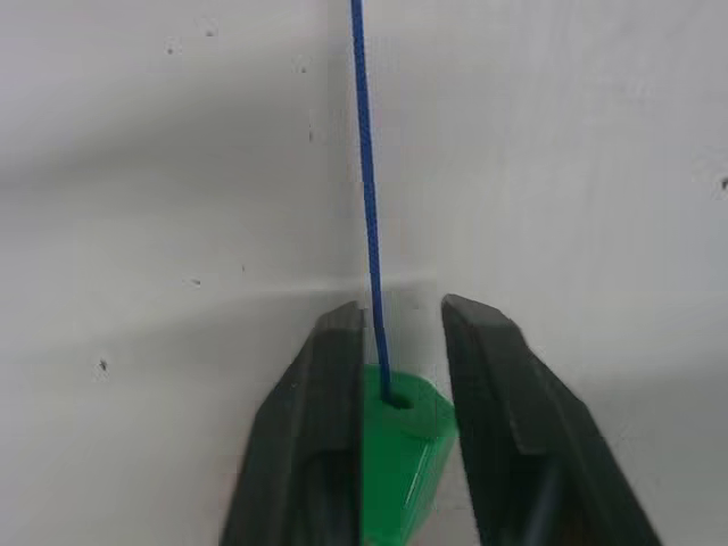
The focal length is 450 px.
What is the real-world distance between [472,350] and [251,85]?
7.4 centimetres

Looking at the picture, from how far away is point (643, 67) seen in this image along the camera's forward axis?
95mm

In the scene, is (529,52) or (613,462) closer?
(613,462)

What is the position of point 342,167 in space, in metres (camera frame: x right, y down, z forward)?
(-0.005, -0.023, 0.101)

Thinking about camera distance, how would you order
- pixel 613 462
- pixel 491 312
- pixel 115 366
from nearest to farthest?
pixel 613 462 < pixel 491 312 < pixel 115 366

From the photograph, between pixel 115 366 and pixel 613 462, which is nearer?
pixel 613 462

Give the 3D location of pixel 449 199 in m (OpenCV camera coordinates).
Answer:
(0.019, -0.016, 0.102)

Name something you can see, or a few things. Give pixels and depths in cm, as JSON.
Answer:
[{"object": "green block", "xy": [398, 438], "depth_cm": 9.2}]

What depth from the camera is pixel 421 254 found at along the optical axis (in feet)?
0.34

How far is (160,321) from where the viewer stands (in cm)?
11.7

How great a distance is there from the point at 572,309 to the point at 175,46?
110 millimetres

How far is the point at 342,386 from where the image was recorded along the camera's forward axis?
6.8 cm

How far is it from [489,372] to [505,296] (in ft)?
0.14

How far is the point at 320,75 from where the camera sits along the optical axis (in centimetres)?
9.7

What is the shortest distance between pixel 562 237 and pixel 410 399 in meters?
0.05

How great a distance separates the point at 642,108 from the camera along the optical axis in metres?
0.10

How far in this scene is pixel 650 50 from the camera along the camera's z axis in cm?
9.4

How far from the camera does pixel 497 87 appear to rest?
96mm
